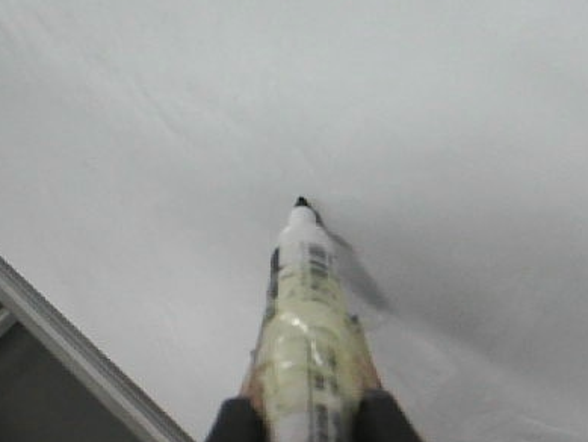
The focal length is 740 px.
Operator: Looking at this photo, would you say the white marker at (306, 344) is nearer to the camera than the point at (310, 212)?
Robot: yes
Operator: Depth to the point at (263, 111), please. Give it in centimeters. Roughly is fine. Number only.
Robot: 18
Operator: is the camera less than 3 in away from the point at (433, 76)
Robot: no
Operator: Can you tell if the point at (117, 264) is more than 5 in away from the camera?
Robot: yes
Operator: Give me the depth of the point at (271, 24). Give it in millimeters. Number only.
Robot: 172
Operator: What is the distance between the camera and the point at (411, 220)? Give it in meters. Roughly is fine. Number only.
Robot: 0.16
